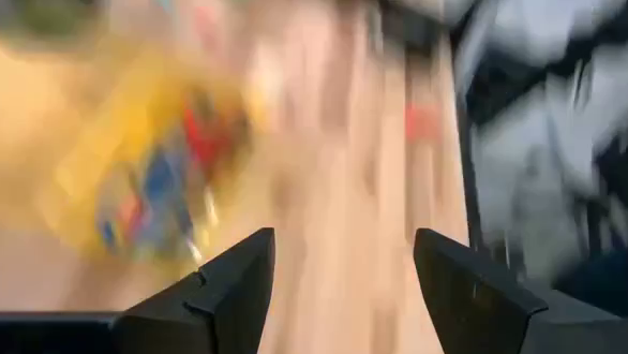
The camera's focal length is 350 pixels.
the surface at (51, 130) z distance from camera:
33 cm
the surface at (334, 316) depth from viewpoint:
34 cm
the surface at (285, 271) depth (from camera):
34 cm
